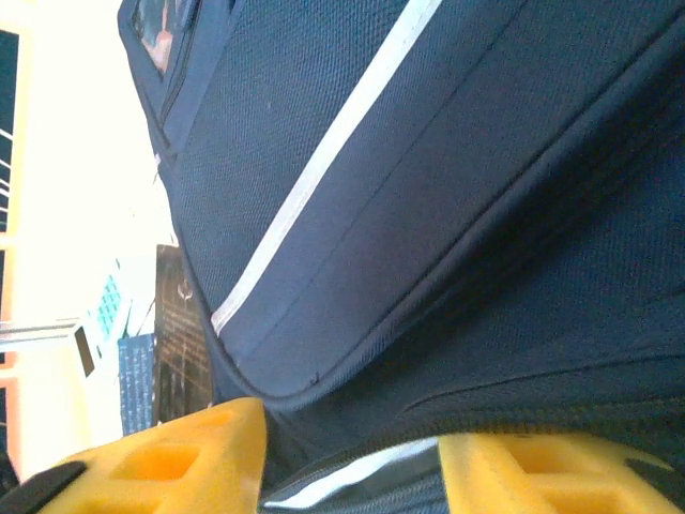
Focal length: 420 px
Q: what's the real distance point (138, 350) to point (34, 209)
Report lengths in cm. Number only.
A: 28.5
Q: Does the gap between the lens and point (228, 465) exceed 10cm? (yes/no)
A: no
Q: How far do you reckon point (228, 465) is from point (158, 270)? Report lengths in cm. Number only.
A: 36.0
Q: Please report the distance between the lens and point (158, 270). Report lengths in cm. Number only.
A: 39.0
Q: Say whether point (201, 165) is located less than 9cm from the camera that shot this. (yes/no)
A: no
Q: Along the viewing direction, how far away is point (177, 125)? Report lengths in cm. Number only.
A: 23.5
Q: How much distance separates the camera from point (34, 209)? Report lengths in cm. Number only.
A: 57.4
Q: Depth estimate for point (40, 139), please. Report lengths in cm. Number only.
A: 49.7
